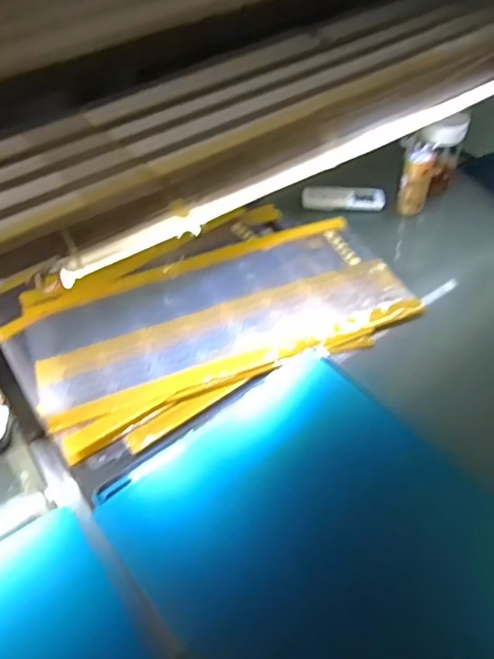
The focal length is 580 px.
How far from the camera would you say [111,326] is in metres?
0.998

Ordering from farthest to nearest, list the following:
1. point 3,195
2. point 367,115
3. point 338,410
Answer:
point 338,410
point 367,115
point 3,195

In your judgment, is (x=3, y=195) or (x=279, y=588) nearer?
(x=3, y=195)

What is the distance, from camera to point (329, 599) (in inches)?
33.68

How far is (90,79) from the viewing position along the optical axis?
95.1 centimetres

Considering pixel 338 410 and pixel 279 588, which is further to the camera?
pixel 338 410

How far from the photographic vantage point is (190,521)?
908 mm

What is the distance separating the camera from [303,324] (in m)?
0.967

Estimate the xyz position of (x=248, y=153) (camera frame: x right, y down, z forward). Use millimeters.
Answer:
(1, -242, 792)

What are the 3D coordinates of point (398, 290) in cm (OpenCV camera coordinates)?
(26.2, -6.9, 101.9)

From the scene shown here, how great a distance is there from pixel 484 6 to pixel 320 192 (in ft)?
1.420

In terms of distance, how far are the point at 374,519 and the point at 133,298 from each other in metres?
0.548

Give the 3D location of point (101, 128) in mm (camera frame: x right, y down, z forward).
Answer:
(-219, -302, 848)

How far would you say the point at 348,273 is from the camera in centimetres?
105.1

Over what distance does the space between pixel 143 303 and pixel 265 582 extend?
507mm

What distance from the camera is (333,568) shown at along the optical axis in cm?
87.7

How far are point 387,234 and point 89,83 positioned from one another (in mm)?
676

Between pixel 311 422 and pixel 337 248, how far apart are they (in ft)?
1.108

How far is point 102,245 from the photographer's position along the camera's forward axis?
688 millimetres

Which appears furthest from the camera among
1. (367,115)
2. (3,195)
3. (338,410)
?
(338,410)

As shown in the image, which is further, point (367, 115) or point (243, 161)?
point (367, 115)

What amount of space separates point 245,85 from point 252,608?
2.678ft

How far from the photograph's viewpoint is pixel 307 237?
111.3 centimetres
